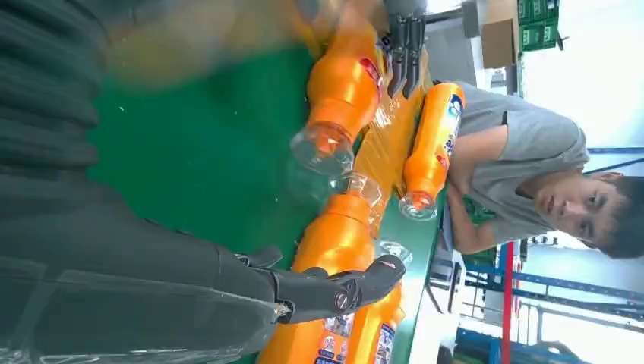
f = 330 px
Of the spot at x=533, y=197 and the spot at x=216, y=217, the shallower in depth is the spot at x=216, y=217.
Comparing the spot at x=310, y=202 and the spot at x=506, y=174, the smaller distance from the camera belongs to the spot at x=310, y=202.
Looking through the camera, the spot at x=197, y=102 is about 0.245 m away.
Measured from the camera, the spot at x=191, y=189 is 0.244 m away.
The spot at x=298, y=330 lies at roughly 0.275 m from the camera.
The vector from the spot at x=197, y=102 to the spot at x=506, y=174 has a length of 0.794 m.
From the spot at x=298, y=330 to the spot at x=191, y=189 it is 0.145 m.
